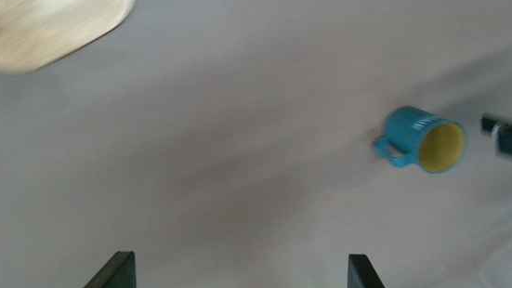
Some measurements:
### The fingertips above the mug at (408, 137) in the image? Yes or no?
No

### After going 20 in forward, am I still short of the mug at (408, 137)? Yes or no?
No

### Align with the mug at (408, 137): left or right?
Right

